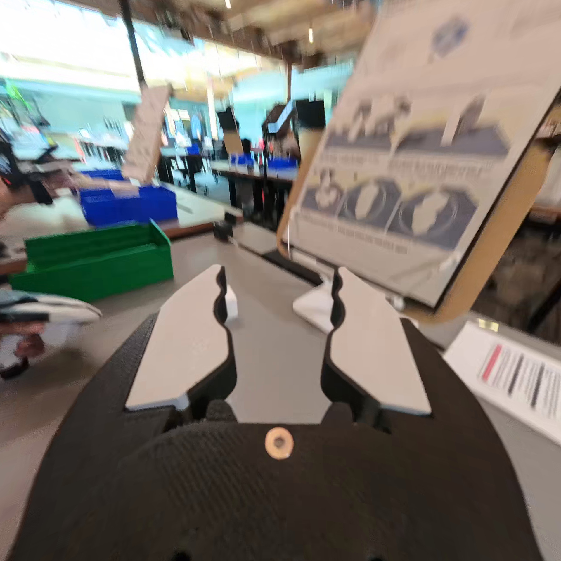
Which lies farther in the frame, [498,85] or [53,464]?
[498,85]

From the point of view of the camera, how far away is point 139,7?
4.565 m

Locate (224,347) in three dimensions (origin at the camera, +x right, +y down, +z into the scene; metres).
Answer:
(-0.018, 0.022, 0.077)

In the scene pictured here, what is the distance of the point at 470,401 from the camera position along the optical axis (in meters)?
0.064

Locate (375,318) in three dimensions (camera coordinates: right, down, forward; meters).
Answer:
(0.037, 0.015, 0.091)

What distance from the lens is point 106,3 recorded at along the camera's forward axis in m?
4.218

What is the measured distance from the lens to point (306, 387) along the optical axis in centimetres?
35.7

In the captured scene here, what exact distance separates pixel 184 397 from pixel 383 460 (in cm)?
4.9

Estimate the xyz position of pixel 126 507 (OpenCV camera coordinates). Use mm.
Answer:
(-27, 40, 41)

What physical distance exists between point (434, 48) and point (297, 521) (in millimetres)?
512

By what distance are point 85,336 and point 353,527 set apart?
0.548 metres

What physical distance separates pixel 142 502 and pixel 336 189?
1.370 feet

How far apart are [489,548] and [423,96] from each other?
0.445 metres

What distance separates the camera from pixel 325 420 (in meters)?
0.059

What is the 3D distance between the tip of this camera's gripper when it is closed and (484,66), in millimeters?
381

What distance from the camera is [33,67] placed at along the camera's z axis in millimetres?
4116

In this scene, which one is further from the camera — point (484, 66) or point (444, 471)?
point (484, 66)

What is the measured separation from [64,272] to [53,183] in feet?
1.518

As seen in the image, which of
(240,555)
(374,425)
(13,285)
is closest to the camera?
(240,555)

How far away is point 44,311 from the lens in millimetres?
326

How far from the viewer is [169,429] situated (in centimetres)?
5.8

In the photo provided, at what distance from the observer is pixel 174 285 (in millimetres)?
588

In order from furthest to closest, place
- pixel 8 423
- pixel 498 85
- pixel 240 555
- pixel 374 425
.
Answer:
pixel 8 423 > pixel 498 85 > pixel 374 425 > pixel 240 555

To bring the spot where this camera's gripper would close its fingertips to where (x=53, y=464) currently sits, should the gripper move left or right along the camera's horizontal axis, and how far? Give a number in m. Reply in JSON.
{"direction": "left", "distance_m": 0.048}

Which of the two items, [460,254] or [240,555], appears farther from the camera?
[460,254]

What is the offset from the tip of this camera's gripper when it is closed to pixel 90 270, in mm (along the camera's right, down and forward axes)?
(-394, -14, 342)

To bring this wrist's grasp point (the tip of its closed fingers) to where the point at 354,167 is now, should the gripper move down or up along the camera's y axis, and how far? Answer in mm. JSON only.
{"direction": "up", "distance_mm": 174}
